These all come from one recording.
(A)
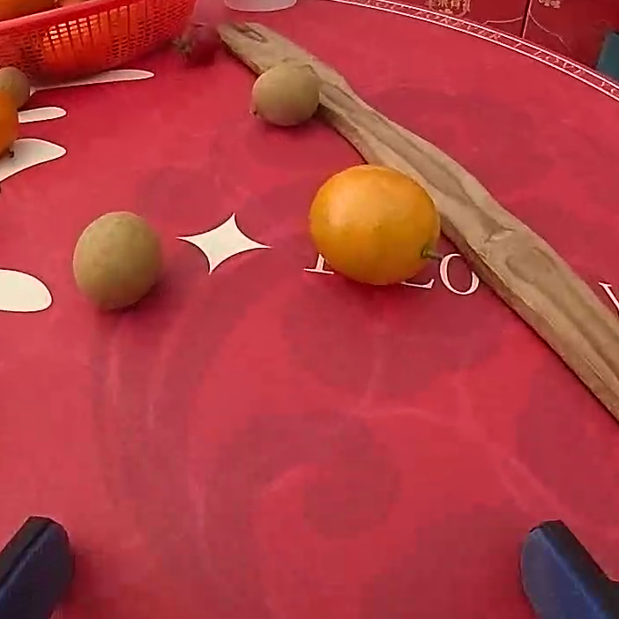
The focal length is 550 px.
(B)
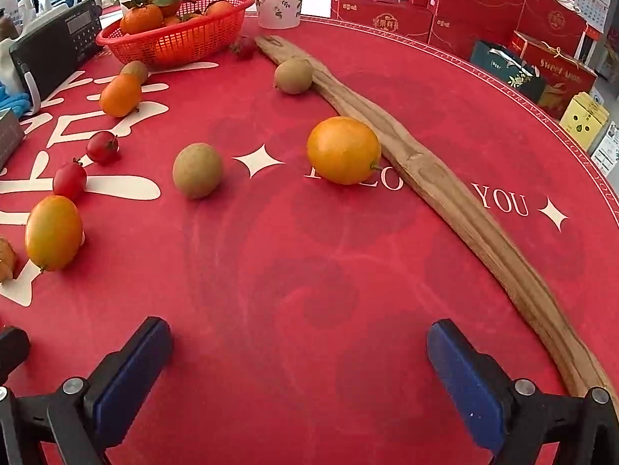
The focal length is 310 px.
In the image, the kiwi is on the left.
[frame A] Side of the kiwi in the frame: left.
